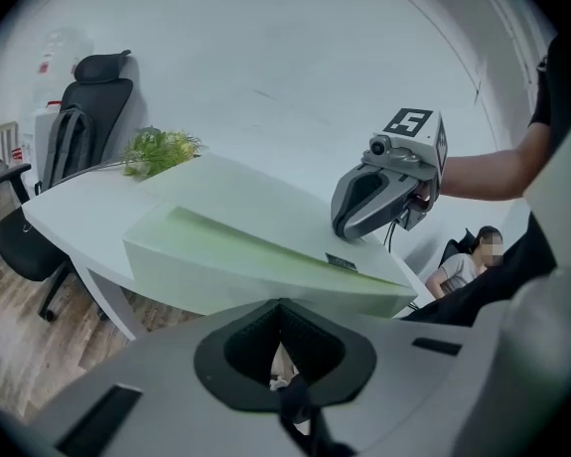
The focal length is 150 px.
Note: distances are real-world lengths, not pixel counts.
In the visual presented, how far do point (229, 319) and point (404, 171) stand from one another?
0.730ft

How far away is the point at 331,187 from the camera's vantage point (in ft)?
2.320

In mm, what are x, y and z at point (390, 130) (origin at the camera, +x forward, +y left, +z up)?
(155, -142, 128)

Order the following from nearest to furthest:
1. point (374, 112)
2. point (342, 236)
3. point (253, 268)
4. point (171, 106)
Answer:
point (253, 268) < point (342, 236) < point (171, 106) < point (374, 112)

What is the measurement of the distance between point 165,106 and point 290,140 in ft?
1.885

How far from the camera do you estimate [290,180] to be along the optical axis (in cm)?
66.8

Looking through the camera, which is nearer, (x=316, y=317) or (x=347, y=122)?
(x=316, y=317)

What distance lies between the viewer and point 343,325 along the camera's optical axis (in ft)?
0.230

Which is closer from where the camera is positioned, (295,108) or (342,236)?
(342,236)

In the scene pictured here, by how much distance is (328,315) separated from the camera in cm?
8.4

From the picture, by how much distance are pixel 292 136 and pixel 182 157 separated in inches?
18.74

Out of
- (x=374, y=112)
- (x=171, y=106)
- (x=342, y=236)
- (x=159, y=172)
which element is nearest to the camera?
(x=342, y=236)

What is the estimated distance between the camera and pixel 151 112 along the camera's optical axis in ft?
1.317

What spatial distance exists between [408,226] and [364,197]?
0.295 ft

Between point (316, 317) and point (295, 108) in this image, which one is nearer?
point (316, 317)

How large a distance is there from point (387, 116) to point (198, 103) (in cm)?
85.4

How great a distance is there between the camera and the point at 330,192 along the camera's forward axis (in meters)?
0.722

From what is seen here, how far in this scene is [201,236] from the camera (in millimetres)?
105

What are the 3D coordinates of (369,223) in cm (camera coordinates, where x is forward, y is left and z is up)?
(14.8, -8.9, 0.5)

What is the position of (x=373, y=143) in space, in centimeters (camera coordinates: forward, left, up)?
(16.6, -11.8, 11.0)

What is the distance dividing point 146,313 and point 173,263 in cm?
89.1

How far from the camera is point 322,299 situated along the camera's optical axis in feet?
0.390

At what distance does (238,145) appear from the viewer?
55.7cm
